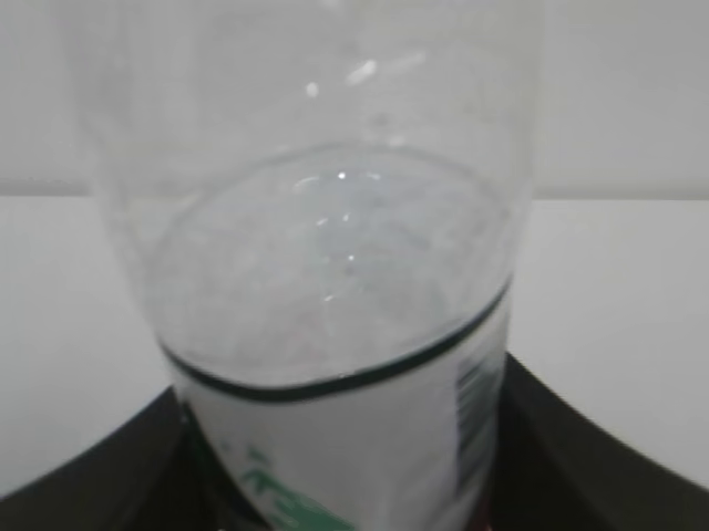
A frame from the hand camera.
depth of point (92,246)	40.0 cm.
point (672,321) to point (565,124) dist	15.8 cm.
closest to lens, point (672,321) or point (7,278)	Point (672,321).
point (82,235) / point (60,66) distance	12.3 cm.
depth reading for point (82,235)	41.3 cm.
